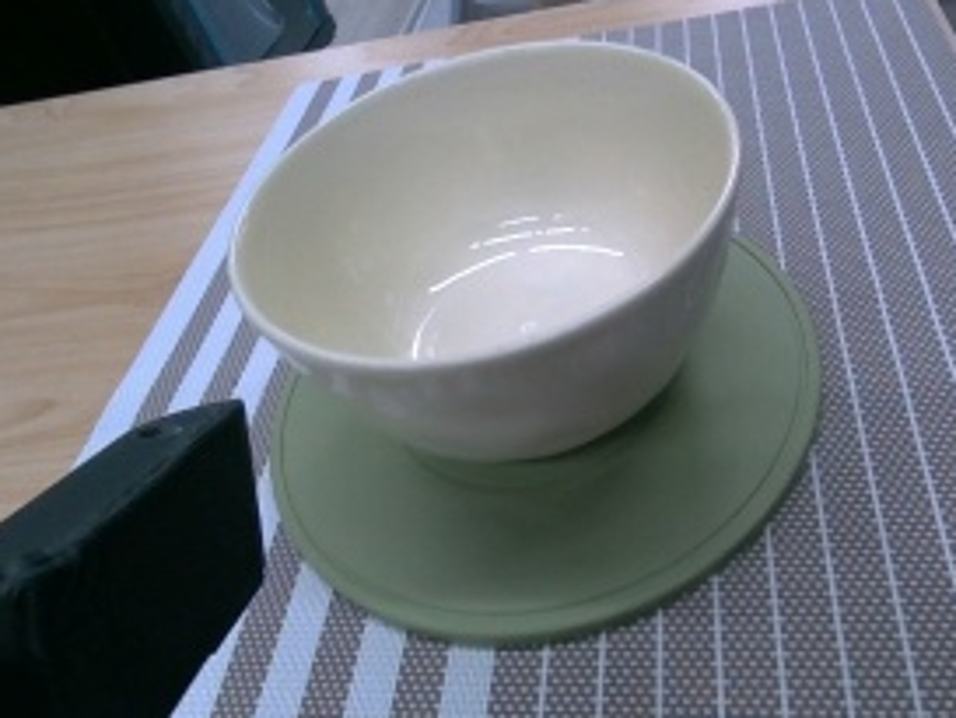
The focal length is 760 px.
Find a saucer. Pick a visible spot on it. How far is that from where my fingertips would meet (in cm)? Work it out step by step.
Where the fingertips would meet: pixel (625, 422), depth ≈ 11.2 cm
Saucer: pixel (523, 551), depth ≈ 18.5 cm
Forward = object depth − fingertip depth = 18.5 − 11.2 = 7.3 cm
Right of the fingertips ≈ -1.9 cm
Down from the fingertips ≈ 3.6 cm
Total distance = √(forward² + right² + down²) = √(7.3² + (-1.9)² + 3.6²) = 8.4 cm
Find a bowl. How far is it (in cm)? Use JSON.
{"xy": [478, 257], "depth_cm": 23.6}
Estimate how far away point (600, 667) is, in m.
0.168
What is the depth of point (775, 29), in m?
0.333
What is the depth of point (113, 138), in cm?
40.2
